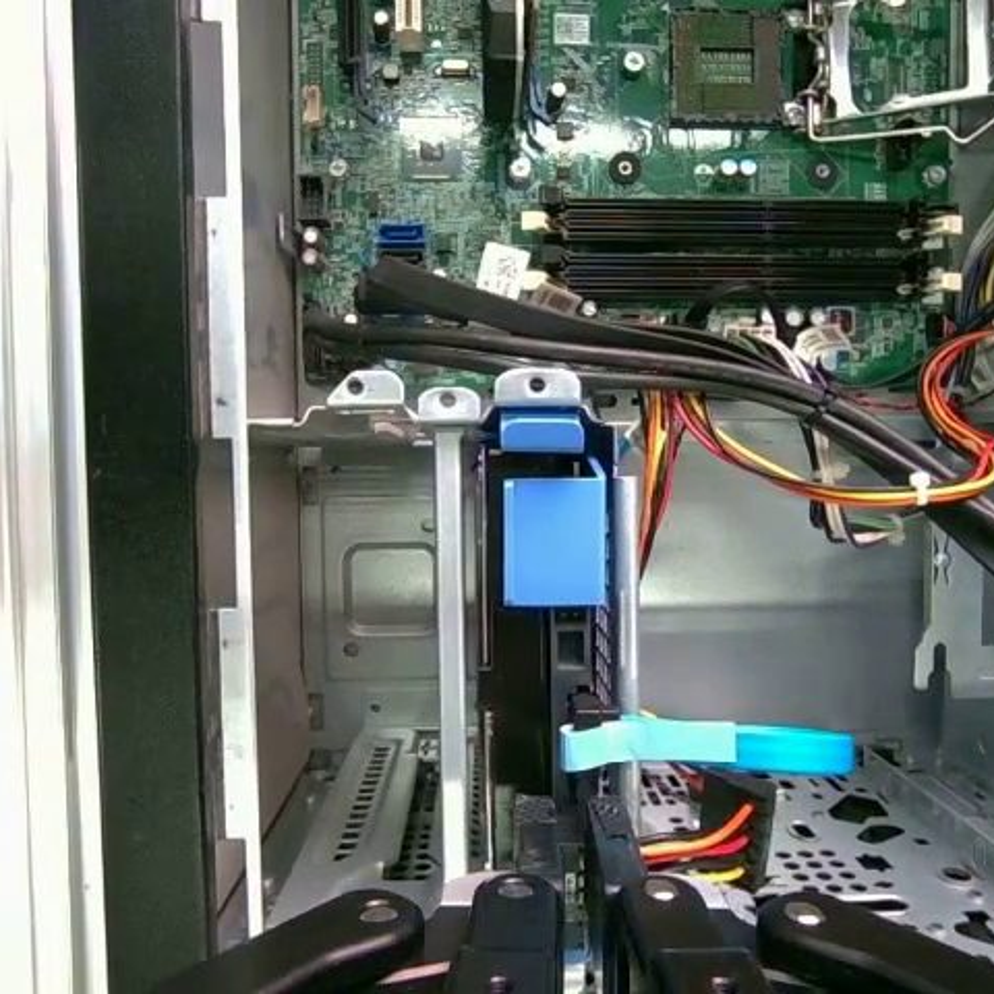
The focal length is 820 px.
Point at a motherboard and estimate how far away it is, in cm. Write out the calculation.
Location: (609, 150)
Edges: (296, 134), (943, 205)
Span in pixels = sqrt((943 - 296)**2 + (205 - 134)**2) = 651 px
Actual span ~ 24.2 cm
Depth = focal length * actual span / span in pixels = 820 * 24.2 / 651 = 30.5 cm
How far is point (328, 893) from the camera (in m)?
0.20
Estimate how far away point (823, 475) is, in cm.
26.2
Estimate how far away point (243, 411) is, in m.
0.15
